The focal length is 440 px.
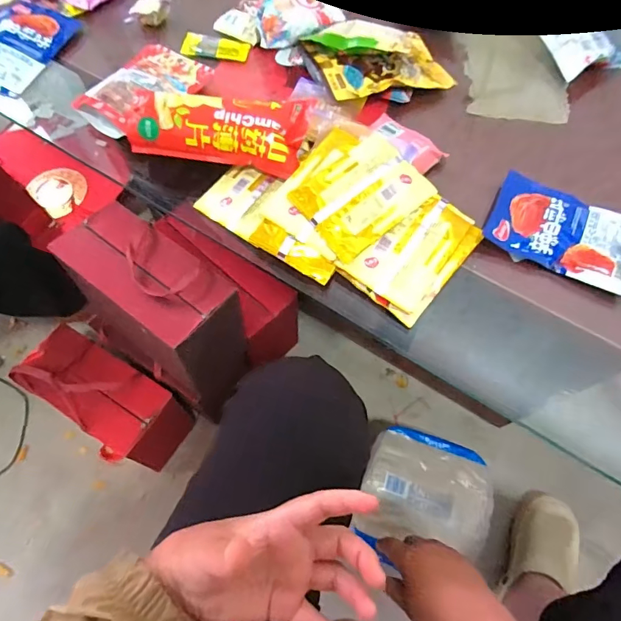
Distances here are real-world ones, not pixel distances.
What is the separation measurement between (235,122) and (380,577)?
0.47 meters

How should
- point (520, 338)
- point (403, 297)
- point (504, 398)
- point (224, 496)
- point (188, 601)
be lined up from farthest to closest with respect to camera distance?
point (504, 398)
point (520, 338)
point (403, 297)
point (224, 496)
point (188, 601)

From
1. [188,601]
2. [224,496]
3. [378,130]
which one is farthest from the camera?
[378,130]

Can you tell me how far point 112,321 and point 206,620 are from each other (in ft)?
1.84

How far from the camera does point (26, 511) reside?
0.82 meters

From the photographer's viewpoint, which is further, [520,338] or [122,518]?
[122,518]

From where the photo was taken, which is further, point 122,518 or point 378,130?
point 122,518

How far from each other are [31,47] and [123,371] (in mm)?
516

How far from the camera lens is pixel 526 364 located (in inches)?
27.93

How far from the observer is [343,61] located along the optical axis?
1.958 ft

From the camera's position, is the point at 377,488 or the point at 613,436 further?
the point at 613,436

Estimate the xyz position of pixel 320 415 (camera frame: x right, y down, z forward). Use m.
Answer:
(0.010, 0.109, 0.453)

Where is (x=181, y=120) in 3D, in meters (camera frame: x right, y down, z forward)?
(-0.150, -0.222, 0.509)

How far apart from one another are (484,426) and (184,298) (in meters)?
0.64

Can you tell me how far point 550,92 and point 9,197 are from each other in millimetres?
939

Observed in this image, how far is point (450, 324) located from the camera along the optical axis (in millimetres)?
797

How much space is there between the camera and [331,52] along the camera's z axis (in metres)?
0.60

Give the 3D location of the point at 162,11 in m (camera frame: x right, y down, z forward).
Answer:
(-0.232, -0.470, 0.685)

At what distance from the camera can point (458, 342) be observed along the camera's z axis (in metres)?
0.80

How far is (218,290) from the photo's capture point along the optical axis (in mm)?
617

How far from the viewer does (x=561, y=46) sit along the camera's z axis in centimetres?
62.1

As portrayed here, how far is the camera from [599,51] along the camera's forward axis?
600 mm

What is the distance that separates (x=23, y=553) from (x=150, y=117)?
0.80m
